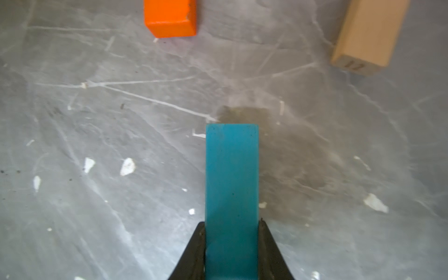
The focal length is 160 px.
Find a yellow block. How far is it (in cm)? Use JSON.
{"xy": [374, 18], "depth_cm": 8.8}
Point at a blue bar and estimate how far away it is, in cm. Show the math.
Location: (240, 225)
Edge pixels: (205, 201), (258, 201)
Apparent size = 258 − 205 = 53 px
True size ≈ 2.8 cm
Depth = focal length × true size ÷ apparent size = 160 × 2.8 ÷ 53 = 8.5 cm
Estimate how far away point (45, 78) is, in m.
0.117
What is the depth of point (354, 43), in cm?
8.9
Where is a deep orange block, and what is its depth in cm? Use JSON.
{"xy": [170, 15], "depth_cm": 9.5}
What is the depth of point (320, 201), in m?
0.105
